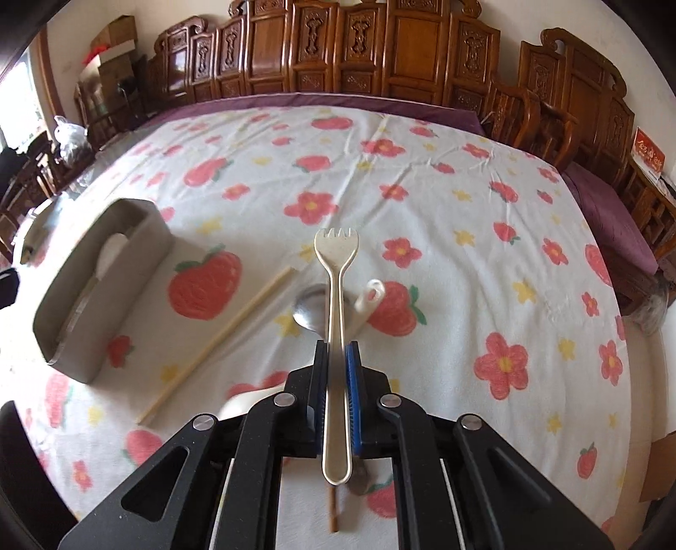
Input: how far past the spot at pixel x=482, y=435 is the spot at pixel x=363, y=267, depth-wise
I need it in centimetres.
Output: I'd say 17.0 centimetres.
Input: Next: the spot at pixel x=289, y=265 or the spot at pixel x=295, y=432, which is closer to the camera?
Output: The spot at pixel x=295, y=432 is closer.
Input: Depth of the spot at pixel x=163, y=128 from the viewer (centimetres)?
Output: Its depth is about 55.1 centimetres.
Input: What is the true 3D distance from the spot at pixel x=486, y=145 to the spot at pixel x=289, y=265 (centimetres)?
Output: Estimated: 45.5 centimetres.
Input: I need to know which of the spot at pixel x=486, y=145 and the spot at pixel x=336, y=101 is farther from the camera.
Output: The spot at pixel x=336, y=101 is farther.
